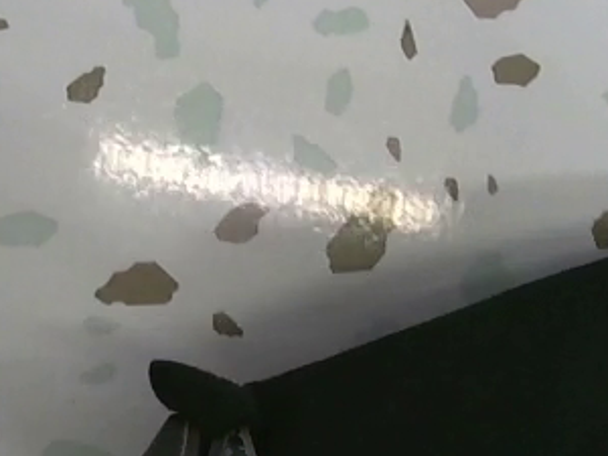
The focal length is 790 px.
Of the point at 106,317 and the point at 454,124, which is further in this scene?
the point at 454,124

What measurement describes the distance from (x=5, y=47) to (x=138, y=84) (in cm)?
3.0

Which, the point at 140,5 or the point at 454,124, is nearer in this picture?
the point at 140,5

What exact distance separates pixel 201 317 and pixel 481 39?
0.101m

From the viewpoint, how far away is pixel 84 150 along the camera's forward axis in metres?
0.181

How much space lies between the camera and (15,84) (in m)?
0.175

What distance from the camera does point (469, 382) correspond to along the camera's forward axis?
0.694 feet

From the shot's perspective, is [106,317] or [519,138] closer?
[106,317]

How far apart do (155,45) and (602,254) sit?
0.136m

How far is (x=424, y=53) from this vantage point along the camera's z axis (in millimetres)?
207

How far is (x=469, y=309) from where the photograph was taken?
0.215 metres

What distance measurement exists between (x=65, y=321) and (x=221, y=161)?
53mm

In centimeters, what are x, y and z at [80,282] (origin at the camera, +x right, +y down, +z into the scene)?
(-5.3, 1.3, 18.2)

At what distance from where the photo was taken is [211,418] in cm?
13.6

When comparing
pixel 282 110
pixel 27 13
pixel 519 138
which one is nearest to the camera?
pixel 27 13

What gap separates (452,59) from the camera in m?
0.209

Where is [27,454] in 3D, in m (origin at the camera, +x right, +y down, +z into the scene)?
(-0.066, 0.054, 0.180)

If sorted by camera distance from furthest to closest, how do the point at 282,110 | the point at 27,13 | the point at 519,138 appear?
the point at 519,138 > the point at 282,110 > the point at 27,13

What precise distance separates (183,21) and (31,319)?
0.078 m

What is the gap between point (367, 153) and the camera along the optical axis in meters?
0.203

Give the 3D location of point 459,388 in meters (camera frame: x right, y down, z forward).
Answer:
(0.041, 0.043, 0.211)

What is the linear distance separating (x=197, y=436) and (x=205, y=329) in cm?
6.6

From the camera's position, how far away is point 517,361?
215 mm
